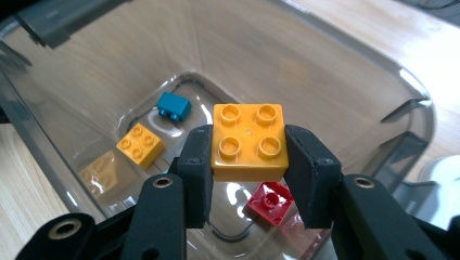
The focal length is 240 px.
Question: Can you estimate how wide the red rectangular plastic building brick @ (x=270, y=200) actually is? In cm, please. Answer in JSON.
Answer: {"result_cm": 3.1}

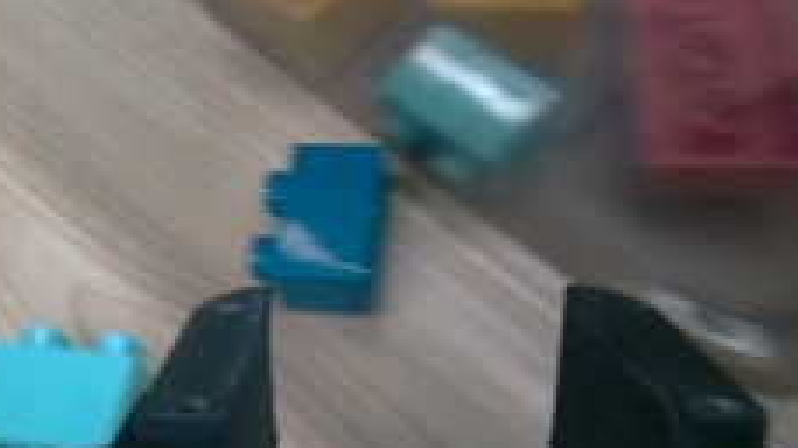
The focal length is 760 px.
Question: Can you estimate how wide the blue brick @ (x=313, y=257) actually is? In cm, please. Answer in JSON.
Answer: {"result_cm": 2.0}

